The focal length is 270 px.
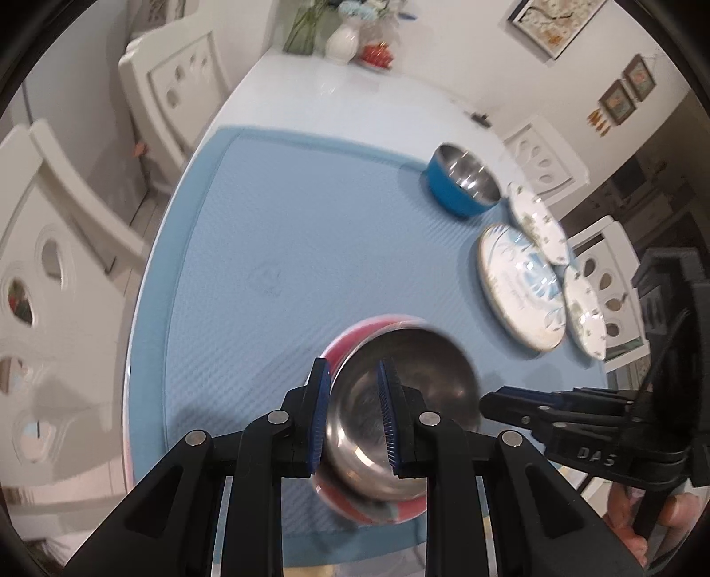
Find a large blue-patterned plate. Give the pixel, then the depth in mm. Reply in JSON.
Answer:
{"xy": [522, 291], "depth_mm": 326}

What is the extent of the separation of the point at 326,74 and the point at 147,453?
0.726 m

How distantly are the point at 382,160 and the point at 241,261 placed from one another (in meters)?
0.244

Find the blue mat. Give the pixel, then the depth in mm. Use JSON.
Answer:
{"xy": [289, 244], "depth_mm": 243}

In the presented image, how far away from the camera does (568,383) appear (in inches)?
11.82

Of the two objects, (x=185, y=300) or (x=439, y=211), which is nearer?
(x=185, y=300)

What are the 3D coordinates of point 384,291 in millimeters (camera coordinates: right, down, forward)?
(31, -4, 256)

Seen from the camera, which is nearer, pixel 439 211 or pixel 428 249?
pixel 428 249

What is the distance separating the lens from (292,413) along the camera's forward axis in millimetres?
82

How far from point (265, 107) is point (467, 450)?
48.0cm

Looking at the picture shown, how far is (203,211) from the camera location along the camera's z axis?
0.742 feet

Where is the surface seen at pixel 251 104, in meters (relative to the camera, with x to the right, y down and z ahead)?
(-0.164, -0.314, 0.343)

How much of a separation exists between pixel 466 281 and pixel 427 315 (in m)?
0.080

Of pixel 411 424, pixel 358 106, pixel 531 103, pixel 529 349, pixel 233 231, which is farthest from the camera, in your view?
pixel 531 103

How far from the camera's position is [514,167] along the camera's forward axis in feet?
1.930

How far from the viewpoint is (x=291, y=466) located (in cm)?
6.5

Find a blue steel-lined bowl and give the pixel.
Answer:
(464, 179)

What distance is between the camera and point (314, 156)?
304 millimetres

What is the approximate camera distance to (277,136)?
11.87 inches

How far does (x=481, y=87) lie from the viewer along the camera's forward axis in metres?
0.673
